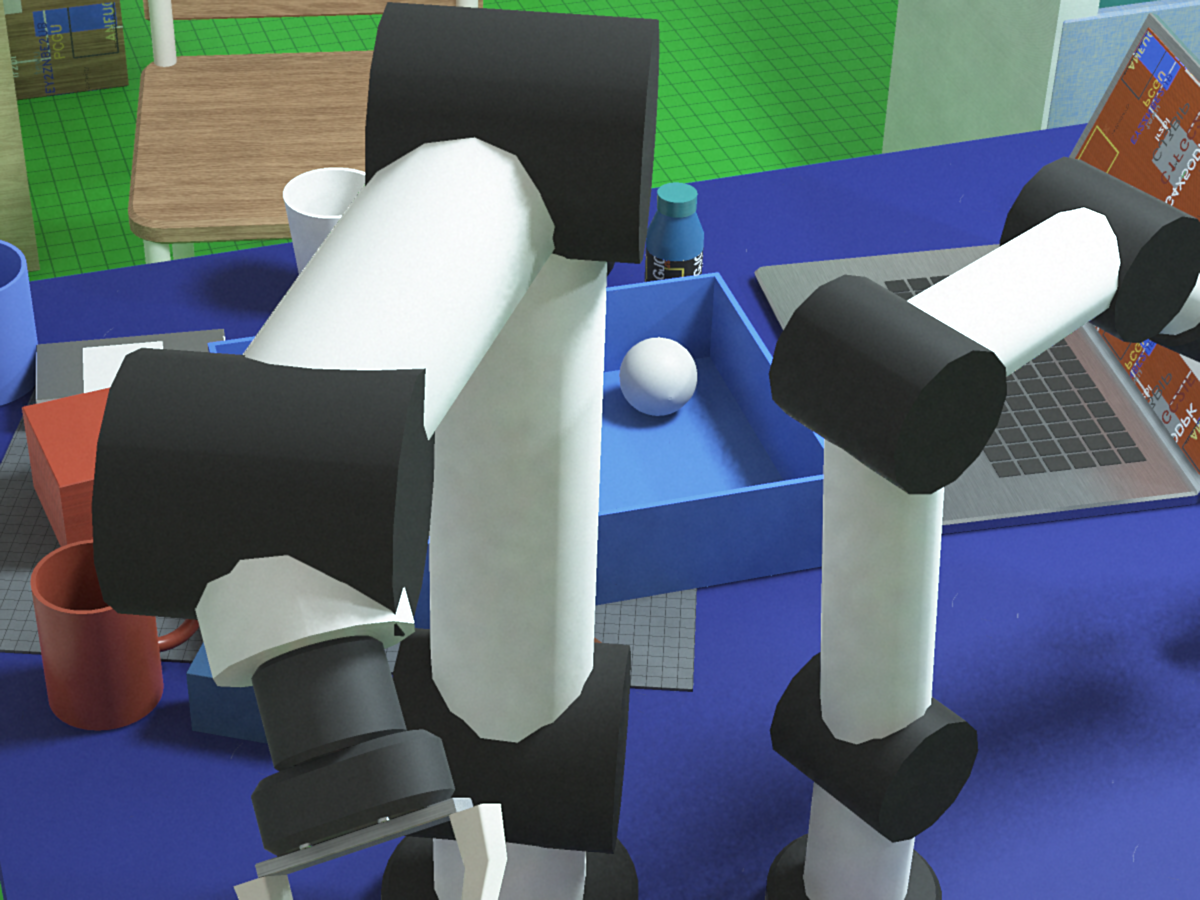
Tell me: the ball at 658,376 or the surface at 866,559, which is nearer the camera?
Answer:
the surface at 866,559
I'd like to know which is nearer the camera: the mug at 95,646 or the surface at 42,31.
Answer:
the mug at 95,646
Between the surface at 714,104 and the surface at 1183,298, which is at greater depth?
Answer:
the surface at 714,104
how far is the mug at 95,646 from the ball at 658,376 in real life
Answer:
0.47 m
Would you say the surface at 688,459 lies more than 0.9 m from where the camera is?
Answer:
yes
